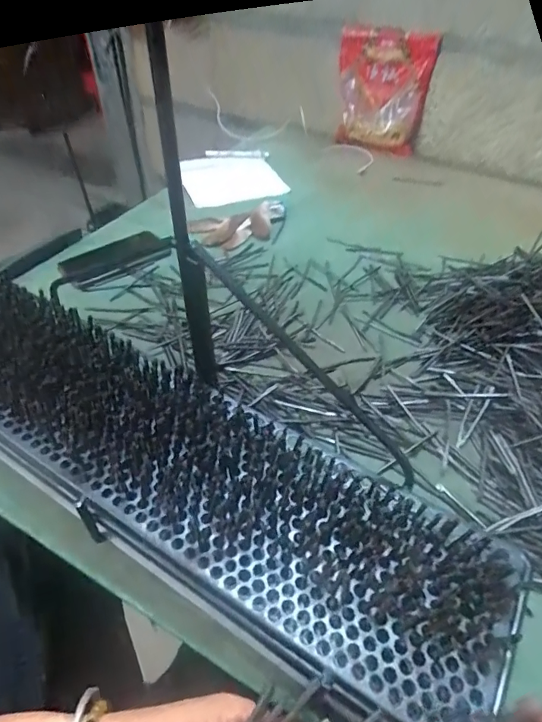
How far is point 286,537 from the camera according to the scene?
0.329m

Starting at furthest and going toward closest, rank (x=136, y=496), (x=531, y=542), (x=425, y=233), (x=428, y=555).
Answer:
(x=425, y=233) > (x=531, y=542) > (x=136, y=496) > (x=428, y=555)

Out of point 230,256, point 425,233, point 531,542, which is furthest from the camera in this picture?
point 425,233

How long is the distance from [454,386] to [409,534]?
0.270m

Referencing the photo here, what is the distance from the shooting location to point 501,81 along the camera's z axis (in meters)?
0.931

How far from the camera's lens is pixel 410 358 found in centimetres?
58.8

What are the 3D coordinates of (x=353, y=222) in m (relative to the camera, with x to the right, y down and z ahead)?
(0.172, -0.288, 0.947)

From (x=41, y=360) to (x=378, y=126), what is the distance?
94.4 centimetres

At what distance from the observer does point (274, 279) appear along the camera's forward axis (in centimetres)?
70.5

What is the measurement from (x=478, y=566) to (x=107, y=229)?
0.755 metres

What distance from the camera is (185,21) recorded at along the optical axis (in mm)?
1089

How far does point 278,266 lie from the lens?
0.730 m

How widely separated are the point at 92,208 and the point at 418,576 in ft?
7.675

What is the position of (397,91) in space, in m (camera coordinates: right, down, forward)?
(0.282, -0.600, 1.014)

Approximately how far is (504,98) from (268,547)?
104.4 centimetres

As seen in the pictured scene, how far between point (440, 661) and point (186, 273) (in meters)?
0.305

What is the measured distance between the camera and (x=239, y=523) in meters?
0.335

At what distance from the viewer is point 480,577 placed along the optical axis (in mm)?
310

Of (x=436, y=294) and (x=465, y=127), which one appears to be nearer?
(x=436, y=294)

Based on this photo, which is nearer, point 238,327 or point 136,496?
point 136,496

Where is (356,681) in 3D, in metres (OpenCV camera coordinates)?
(0.051, 0.190, 0.270)

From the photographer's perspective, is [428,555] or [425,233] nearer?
[428,555]

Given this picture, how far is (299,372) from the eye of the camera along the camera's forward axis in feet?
1.835
